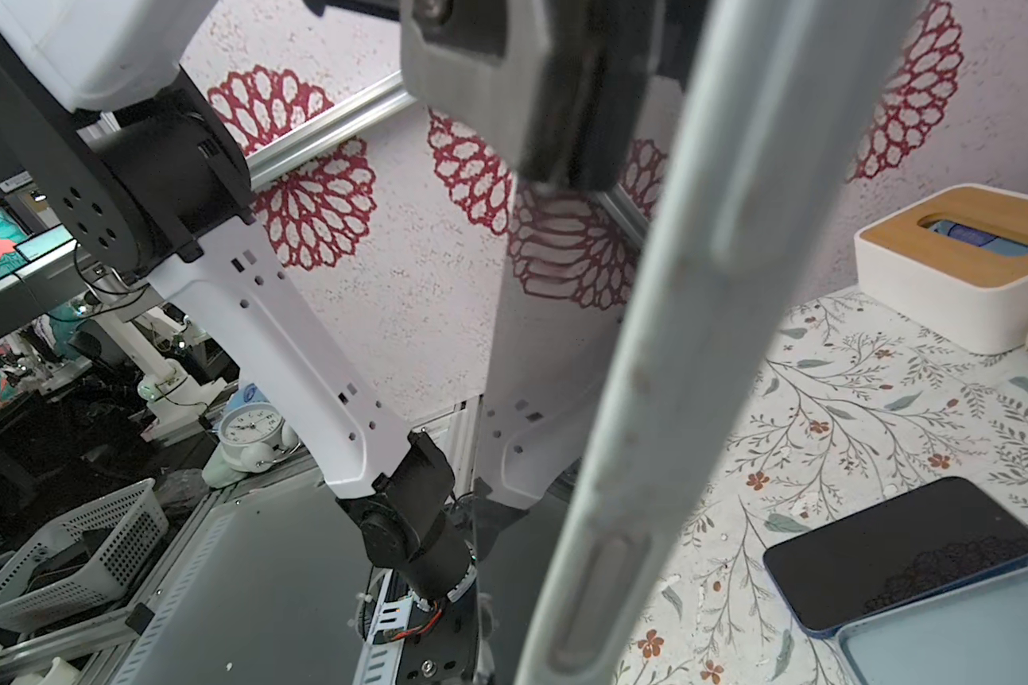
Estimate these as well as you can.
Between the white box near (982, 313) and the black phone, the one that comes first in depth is the black phone.
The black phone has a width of 6.8 cm.
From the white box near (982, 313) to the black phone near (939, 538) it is 20.3 cm.
